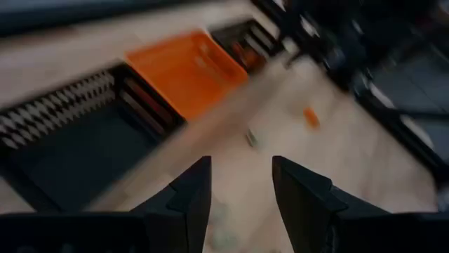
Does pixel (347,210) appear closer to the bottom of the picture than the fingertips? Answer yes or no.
yes
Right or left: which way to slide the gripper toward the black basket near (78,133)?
left
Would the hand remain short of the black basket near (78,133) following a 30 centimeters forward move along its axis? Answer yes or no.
no
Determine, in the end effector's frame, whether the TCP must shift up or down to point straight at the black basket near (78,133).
down
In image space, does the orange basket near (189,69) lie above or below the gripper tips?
above
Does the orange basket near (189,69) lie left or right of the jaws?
left
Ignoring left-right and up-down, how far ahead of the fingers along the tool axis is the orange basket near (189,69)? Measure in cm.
~30.6 centimeters
